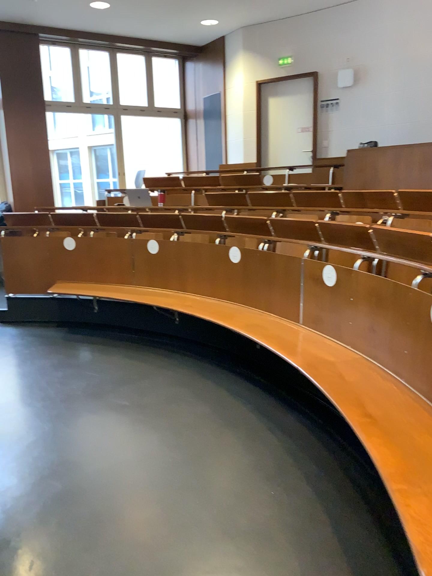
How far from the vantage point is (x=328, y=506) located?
2.28 metres

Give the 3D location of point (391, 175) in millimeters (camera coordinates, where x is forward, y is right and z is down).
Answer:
(4629, 1706, -1027)

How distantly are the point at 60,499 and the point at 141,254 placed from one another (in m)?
2.88

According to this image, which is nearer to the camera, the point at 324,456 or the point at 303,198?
the point at 324,456

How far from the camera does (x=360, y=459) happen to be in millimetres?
2629

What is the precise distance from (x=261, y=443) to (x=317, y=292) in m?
1.11

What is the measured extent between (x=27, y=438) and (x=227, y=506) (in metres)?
1.40

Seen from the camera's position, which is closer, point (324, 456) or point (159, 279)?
point (324, 456)

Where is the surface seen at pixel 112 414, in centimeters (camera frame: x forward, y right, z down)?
(327, -70, 90)

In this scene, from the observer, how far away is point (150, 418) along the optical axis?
320cm

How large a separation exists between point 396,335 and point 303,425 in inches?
35.1

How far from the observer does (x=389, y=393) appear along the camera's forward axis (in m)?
2.38

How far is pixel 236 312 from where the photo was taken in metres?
3.83

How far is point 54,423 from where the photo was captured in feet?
10.4

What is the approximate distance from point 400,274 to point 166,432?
1694 mm

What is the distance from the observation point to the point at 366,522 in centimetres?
216

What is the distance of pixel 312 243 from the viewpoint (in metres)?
3.40

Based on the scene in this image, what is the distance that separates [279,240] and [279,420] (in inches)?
54.4

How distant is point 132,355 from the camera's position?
437 cm

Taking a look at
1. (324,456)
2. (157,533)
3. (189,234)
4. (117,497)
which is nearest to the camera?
(157,533)

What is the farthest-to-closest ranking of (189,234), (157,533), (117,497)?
(189,234)
(117,497)
(157,533)

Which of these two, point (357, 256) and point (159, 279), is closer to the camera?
point (357, 256)

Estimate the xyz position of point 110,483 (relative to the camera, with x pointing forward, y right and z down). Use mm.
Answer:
(2506, -549, 1058)
